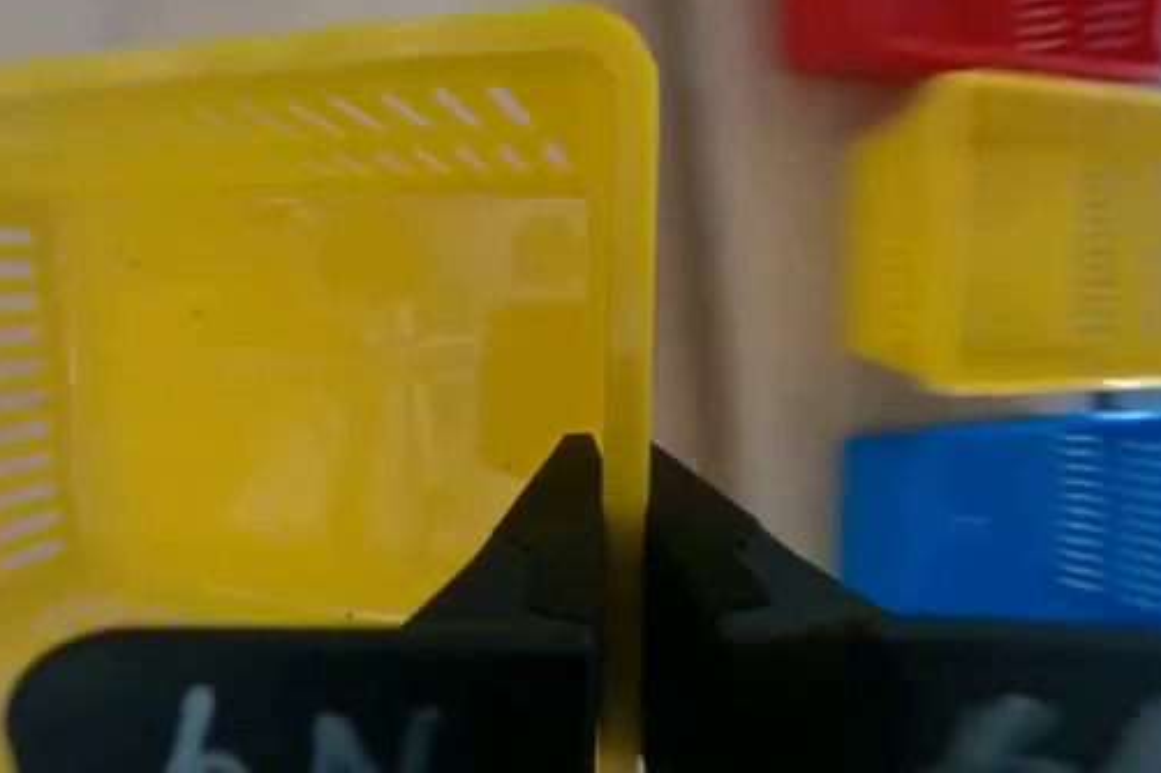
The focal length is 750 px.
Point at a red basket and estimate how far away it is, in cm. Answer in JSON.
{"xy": [905, 8], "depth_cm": 32.3}
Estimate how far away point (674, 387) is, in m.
0.352
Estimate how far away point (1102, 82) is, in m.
0.294
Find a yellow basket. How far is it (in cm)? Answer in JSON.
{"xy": [1044, 239], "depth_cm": 33.4}
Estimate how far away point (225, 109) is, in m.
0.108
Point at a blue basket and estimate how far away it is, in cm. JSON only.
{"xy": [1032, 517], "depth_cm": 35.6}
